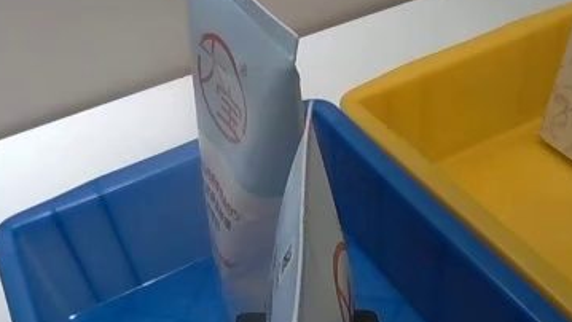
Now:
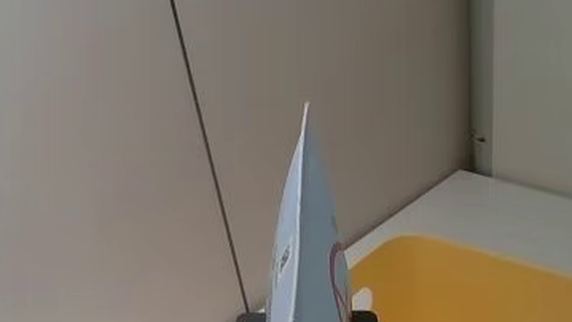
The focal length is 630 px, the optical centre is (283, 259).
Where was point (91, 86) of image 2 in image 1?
out of view
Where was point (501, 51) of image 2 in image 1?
out of view
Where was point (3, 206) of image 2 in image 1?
out of view
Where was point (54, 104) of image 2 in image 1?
out of view
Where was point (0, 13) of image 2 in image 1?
out of view
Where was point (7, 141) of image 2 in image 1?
out of view
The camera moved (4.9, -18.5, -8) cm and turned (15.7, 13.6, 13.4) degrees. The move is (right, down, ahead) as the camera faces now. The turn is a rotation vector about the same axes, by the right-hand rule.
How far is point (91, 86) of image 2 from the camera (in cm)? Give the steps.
Same point in image 1: out of view, so can't triangulate
Depth by eye ≈ 50.5 cm
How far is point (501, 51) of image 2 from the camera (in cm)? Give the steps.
Same point in image 1: out of view, so can't triangulate
Depth by eye ≈ 83.3 cm
